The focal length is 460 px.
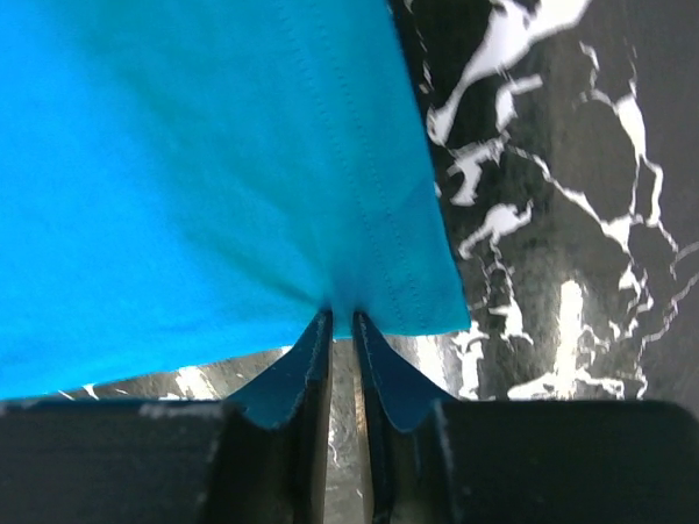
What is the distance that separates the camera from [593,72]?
0.105 m

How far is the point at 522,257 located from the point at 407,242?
35mm

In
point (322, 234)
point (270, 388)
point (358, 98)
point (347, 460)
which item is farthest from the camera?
point (347, 460)

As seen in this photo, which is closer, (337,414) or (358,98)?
(358,98)

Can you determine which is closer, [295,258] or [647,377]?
[295,258]

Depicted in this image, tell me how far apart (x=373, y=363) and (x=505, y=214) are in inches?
2.31

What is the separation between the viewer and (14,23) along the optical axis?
100 mm

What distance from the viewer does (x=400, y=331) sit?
0.151m

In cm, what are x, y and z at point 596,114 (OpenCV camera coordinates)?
(6.0, -3.6, 11.1)

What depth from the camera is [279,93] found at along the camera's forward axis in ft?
0.358

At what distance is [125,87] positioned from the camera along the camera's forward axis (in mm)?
108

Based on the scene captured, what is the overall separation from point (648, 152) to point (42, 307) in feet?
0.605

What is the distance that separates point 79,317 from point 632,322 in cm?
18.3

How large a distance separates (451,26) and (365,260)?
6.5cm

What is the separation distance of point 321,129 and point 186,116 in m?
0.034

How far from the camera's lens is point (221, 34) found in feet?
0.333

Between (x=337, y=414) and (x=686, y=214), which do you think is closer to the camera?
(x=686, y=214)

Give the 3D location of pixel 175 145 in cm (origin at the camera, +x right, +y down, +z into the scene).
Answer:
(-4.5, -3.0, 11.6)

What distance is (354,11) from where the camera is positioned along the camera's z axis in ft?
0.322

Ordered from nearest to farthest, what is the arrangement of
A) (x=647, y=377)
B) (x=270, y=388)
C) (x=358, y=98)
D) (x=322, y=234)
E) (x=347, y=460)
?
(x=270, y=388), (x=358, y=98), (x=322, y=234), (x=647, y=377), (x=347, y=460)

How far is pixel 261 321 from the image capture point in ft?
0.488

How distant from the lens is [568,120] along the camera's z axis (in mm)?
112

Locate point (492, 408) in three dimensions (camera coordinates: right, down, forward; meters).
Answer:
(0.011, 0.011, 0.034)
